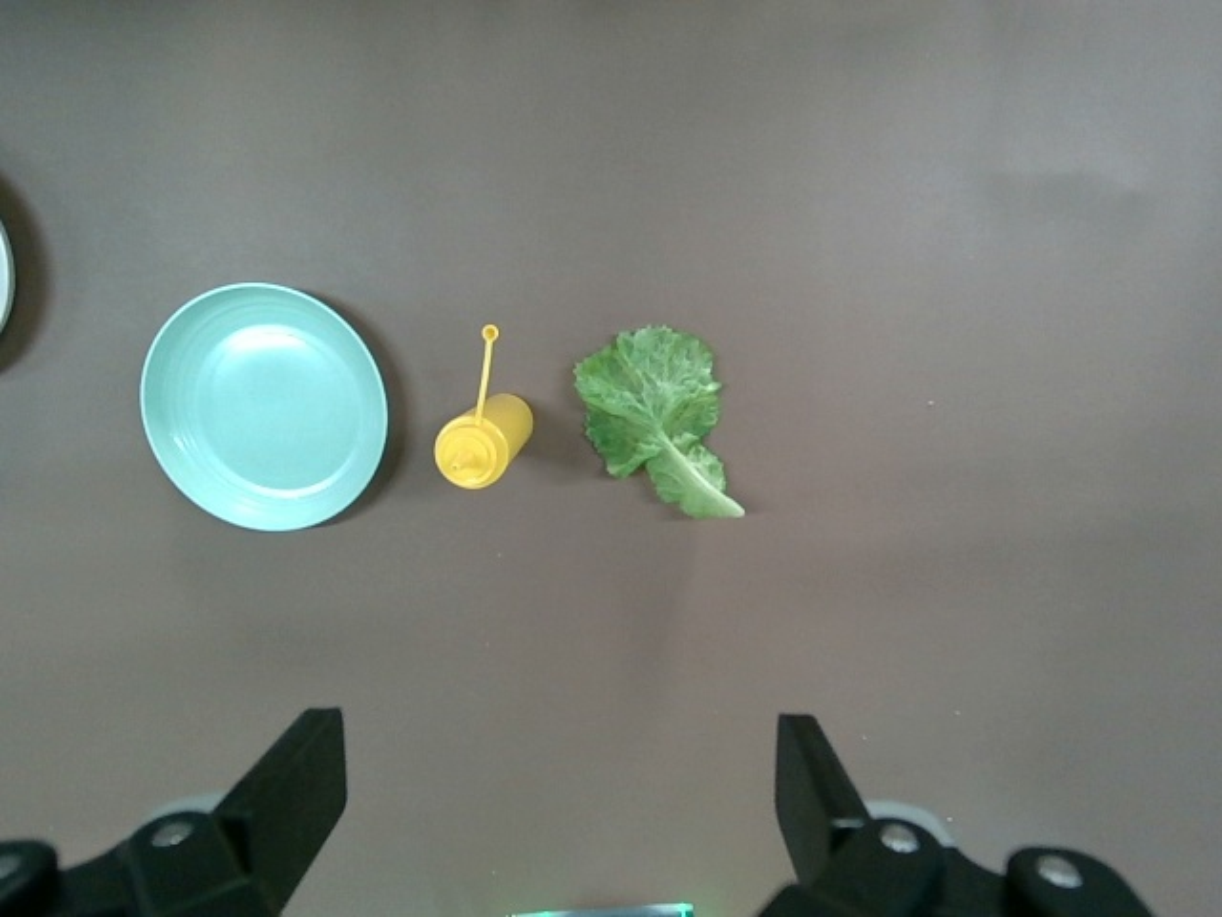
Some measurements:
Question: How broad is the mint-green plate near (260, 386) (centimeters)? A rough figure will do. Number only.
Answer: 20

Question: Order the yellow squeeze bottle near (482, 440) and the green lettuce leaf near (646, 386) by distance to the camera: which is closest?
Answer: yellow squeeze bottle

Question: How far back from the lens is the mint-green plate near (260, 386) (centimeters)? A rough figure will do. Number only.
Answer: 60

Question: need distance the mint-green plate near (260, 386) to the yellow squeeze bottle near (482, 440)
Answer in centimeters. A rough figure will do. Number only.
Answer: 26

